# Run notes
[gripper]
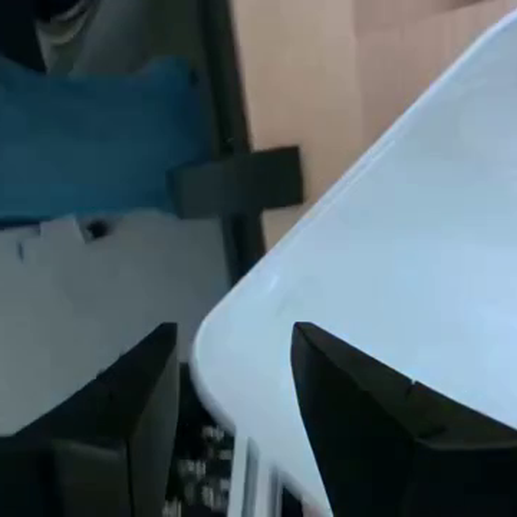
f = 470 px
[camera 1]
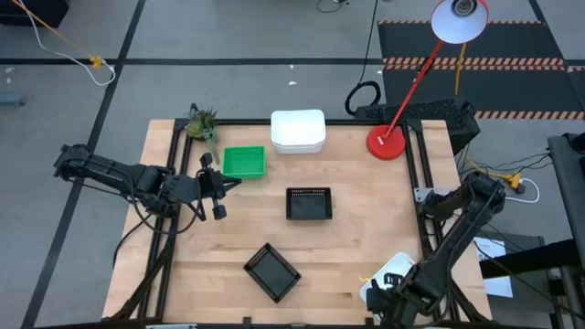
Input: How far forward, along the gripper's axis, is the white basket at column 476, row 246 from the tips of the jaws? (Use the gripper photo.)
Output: 0.071 metres
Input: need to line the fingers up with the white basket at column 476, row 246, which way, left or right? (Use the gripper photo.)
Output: right
